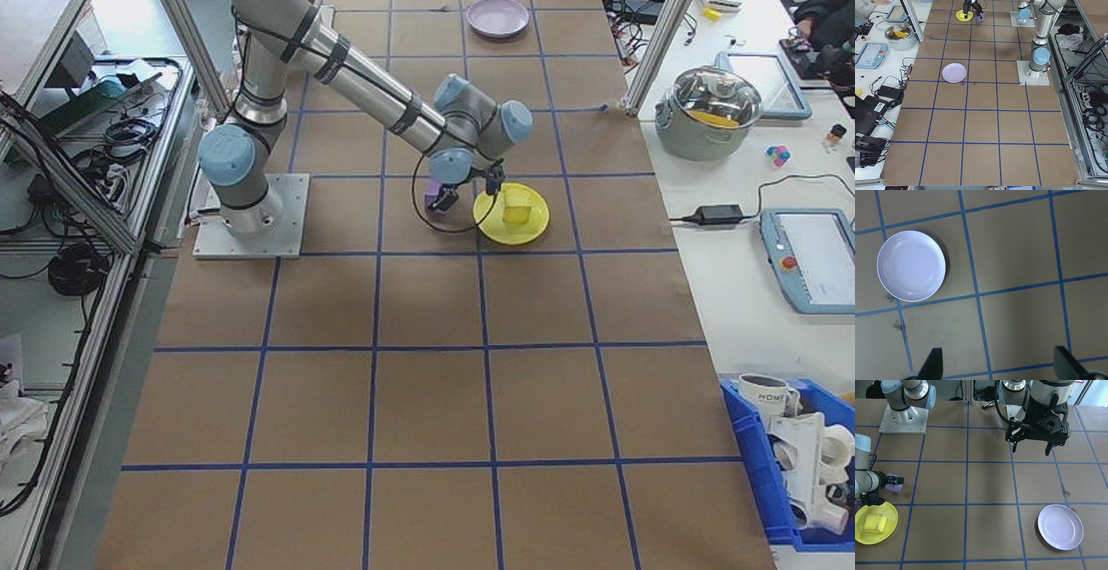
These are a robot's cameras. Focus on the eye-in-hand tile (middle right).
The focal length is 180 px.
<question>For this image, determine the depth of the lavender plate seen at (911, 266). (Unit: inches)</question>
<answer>21.0</answer>
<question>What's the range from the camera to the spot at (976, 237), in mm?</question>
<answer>519</answer>
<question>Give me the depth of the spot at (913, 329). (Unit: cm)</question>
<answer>55.4</answer>
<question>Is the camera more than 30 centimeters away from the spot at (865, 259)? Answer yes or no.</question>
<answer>Yes</answer>
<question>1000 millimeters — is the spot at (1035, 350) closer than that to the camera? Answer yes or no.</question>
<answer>Yes</answer>
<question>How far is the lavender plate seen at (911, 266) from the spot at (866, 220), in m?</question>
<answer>0.191</answer>
